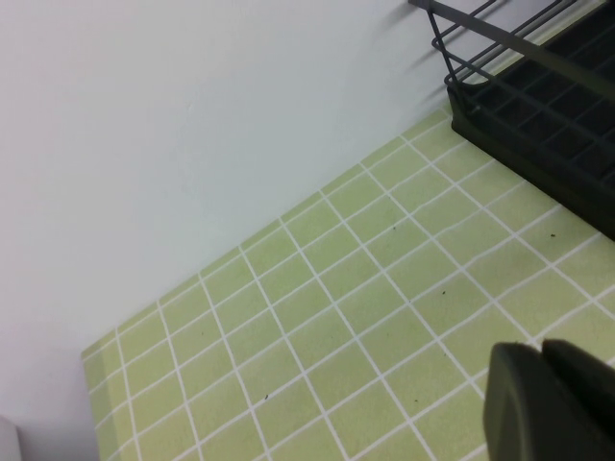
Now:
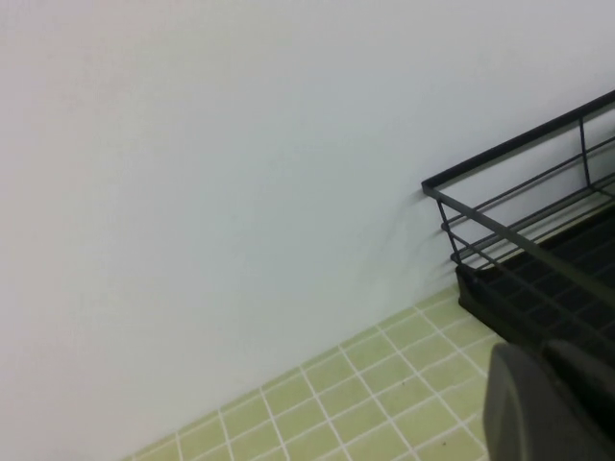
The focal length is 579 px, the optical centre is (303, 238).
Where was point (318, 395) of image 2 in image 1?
[302, 249]
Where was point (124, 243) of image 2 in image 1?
[41, 108]
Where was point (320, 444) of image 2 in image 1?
[309, 303]
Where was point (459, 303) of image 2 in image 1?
[452, 127]
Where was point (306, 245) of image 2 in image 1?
[267, 82]
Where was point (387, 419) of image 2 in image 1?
[380, 270]
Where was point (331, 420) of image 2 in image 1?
[319, 276]
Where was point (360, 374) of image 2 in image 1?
[346, 221]
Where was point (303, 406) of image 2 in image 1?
[287, 263]
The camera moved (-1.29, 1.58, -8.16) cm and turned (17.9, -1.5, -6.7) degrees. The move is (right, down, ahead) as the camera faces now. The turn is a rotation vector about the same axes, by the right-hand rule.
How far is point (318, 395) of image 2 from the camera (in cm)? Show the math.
Match in image 1: (302, 249)
Lens distortion: small
Without the rotation = (302, 249) rotated by (-17.9, 1.5, 6.7) degrees = (305, 438)
Parallax in y = 438 − 395 = 43 px
Pixels from centre = 438 − 238 = 200 px
Depth = (focal length × move down − pixels from centre × move ahead) / parallax = (579 × 1.58 − 200 × (-8.16)) / 43 = (914.82 − (-1632)) / 43 = 2546.82 / 43 = 59.2 cm
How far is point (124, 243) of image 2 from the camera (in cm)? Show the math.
Match in image 1: (41, 108)
Lens distortion: small
Without the rotation = (41, 108) rotated by (-17.9, 1.5, 6.7) degrees = (72, 264)
Parallax in x = 72 − 124 = -52 px
Pixels from centre = 72 − 303 = -231 px
Depth = (focal length × move right − pixels from centre × move ahead) / parallax = (579 × (-1.29) − (-231) × (-8.16)) / (-52) = (-746.91 − 1884.96) / (-52) = -2631.87 / (-52) = 50.6 cm
